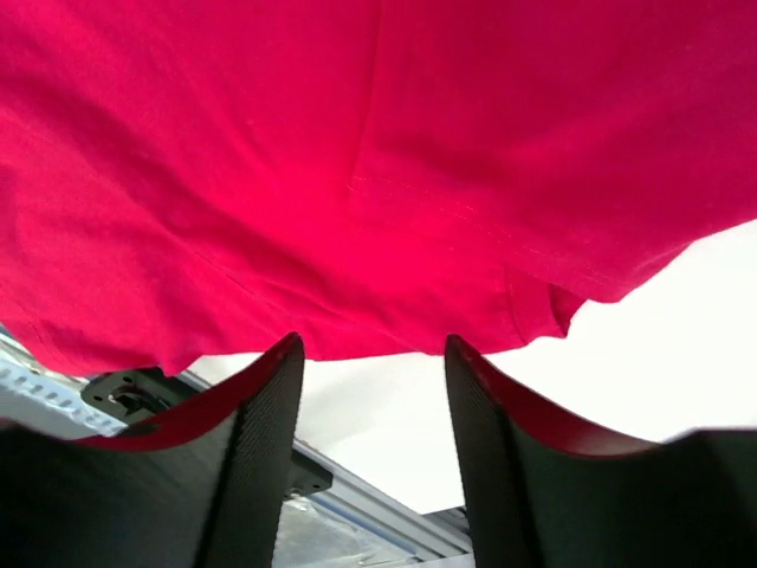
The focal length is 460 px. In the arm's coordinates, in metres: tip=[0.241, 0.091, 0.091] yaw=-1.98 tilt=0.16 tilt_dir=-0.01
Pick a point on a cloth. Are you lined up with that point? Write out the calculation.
Cloth: pixel (367, 176)
Going straight down, the gripper lands at: (385, 210)
Error right in the image: about -0.008 m
Error up in the image: about 0.016 m
Image right, in the arm's axes = (cos(yaw), sin(yaw)) = (cos(-1.98), sin(-1.98)) = (-0.398, -0.917)
Image up, in the arm's axes = (-sin(yaw), cos(yaw)) = (0.917, -0.398)
Move = error right * image right + error up * image up = -0.008 * (-0.398, -0.917) + 0.016 * (0.917, -0.398) = (0.018, 0.001) m
Target = tip + move = (0.241, 0.091) + (0.018, 0.001) = (0.259, 0.092) m
Distance to move = sqrt(0.018^2 + 0.001^2) = 0.018 m
Lined up (within 0.02 m)? 0.018 < 0.02, so yes
